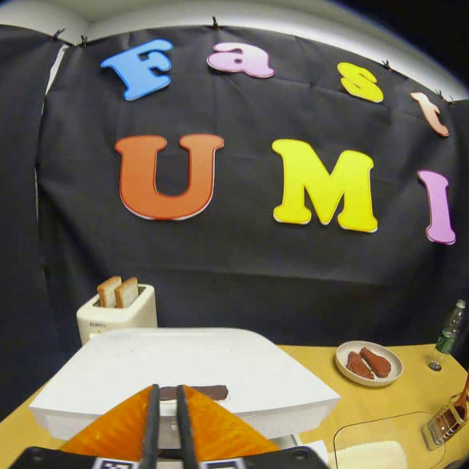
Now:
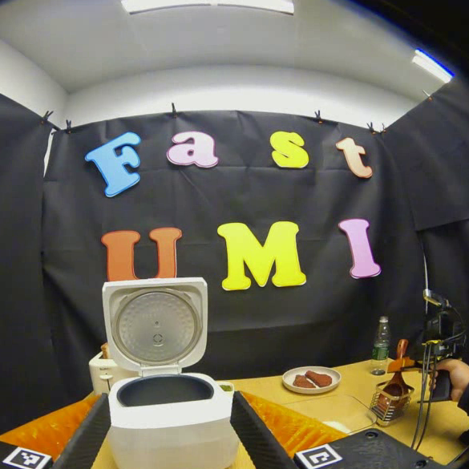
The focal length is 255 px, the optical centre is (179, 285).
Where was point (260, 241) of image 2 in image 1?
[327, 168]
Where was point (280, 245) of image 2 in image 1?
[351, 178]
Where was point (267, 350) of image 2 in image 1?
[321, 310]
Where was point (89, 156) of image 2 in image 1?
[106, 63]
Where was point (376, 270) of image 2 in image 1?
[451, 238]
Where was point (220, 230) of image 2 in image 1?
[276, 145]
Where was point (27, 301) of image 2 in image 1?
[15, 229]
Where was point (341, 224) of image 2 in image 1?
[420, 173]
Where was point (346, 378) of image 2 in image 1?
[407, 371]
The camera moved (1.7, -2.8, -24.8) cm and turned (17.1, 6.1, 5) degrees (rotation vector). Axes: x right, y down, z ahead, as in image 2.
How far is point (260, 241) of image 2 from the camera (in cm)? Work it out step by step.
In image 1: (327, 168)
Lens distortion: too large to triangulate
Estimated depth ≈ 98.1 cm
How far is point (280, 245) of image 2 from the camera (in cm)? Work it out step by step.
In image 1: (351, 178)
Lens distortion: too large to triangulate
Estimated depth ≈ 97.1 cm
